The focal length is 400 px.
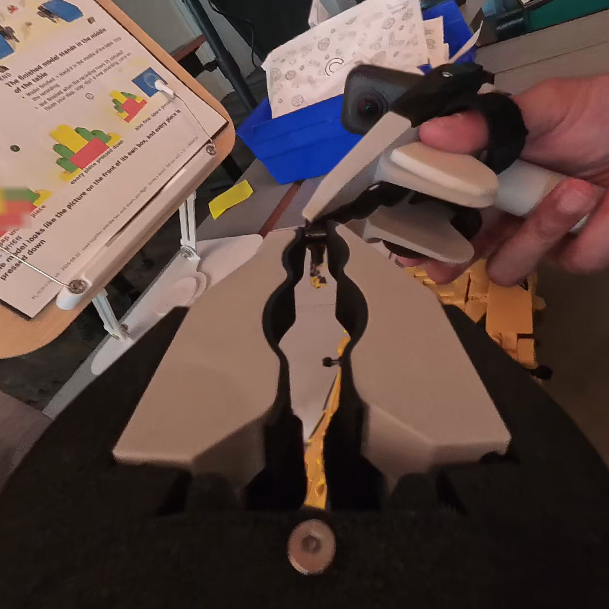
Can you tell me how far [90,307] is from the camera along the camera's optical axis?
2070 millimetres

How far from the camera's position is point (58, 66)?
362 millimetres

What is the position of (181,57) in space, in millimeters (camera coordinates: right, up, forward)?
(-590, 1198, 1837)

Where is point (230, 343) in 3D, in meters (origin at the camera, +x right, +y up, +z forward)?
(-0.015, -0.007, 0.086)

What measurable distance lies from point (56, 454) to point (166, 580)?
0.030 meters

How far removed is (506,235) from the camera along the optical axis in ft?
0.657

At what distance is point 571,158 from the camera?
0.178 m

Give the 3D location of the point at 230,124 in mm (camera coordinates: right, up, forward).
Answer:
(-86, 214, 452)

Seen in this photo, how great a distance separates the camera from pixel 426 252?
17.3 centimetres

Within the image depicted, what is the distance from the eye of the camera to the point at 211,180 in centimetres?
267.6

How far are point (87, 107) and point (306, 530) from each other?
0.433m

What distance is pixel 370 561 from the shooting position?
0.052m

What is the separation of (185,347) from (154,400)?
0.53 inches

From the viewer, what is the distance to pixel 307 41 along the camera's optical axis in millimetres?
555

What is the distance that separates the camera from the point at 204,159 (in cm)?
40.2
